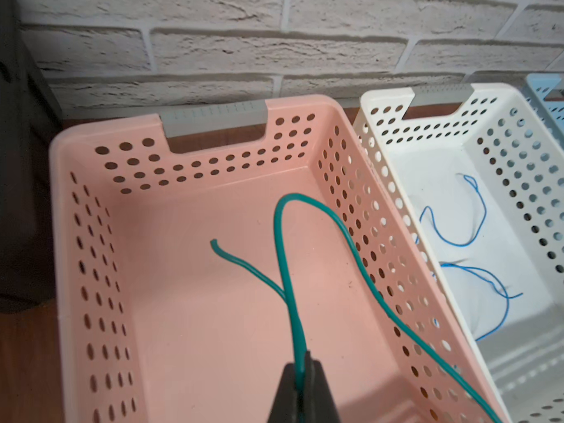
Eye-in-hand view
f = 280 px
(1) Tell me the distance from the viewpoint to the pink basket located at x=188, y=131.
Solution: 21.5 centimeters.
(2) depth from camera for the surface at x=150, y=44
Solution: 27.6 centimeters.
(3) Okay, the surface at x=130, y=219 versus the surface at x=389, y=167: which one's closer to the camera?
Solution: The surface at x=389, y=167.
(4) distance from camera to the surface at x=60, y=278?
Solution: 15.7 centimeters.
(5) the camera and the surface at x=383, y=291 more than 50 centimeters apart?
Solution: No.
